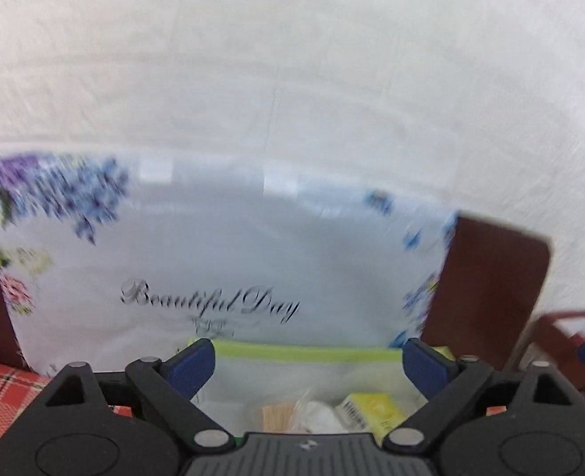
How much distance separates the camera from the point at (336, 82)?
The point at (336, 82) is at a depth of 27.4 centimeters.
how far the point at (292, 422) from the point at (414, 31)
The point at (292, 422) and the point at (414, 31) are 41.0 centimeters apart.
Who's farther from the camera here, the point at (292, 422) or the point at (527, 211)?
Between the point at (292, 422) and the point at (527, 211), the more distant from the lens is the point at (527, 211).
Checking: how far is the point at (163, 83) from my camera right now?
In this image, the depth of the point at (163, 83) is roughly 25.1 centimeters.
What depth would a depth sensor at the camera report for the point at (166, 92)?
The point at (166, 92) has a depth from the camera of 25.4 centimeters.
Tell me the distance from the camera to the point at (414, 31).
The camera's distance to the point at (414, 31) comes out to 26.4 centimeters.
